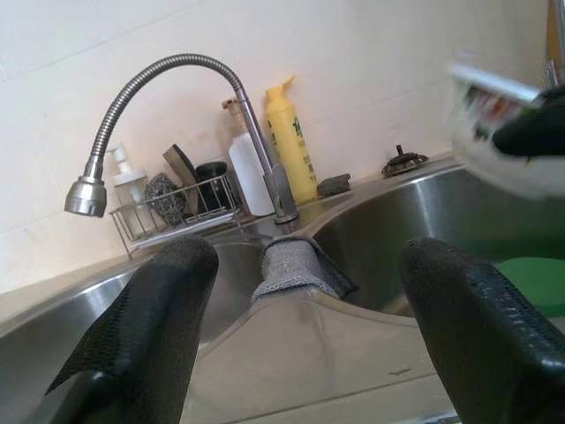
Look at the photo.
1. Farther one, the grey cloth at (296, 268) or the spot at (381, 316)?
grey cloth at (296, 268)
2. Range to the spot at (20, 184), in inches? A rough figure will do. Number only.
26
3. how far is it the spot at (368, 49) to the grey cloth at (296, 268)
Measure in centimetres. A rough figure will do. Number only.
42
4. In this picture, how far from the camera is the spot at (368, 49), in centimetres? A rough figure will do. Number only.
58
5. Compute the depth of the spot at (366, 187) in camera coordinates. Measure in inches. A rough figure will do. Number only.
22
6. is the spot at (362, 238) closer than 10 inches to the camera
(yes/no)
no
